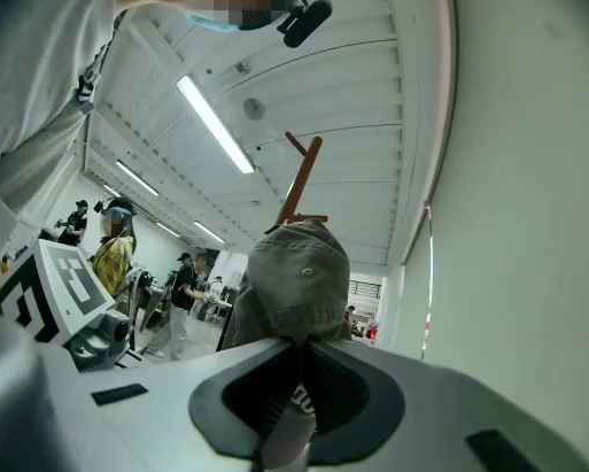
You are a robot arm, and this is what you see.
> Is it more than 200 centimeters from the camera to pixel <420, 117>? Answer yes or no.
no
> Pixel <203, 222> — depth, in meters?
about 4.242 meters
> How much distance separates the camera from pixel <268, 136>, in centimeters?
about 182.6 centimeters
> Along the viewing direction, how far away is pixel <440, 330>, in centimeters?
about 81.9 centimeters
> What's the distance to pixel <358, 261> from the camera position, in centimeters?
about 395.3 centimeters
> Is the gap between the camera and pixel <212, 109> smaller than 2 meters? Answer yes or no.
yes
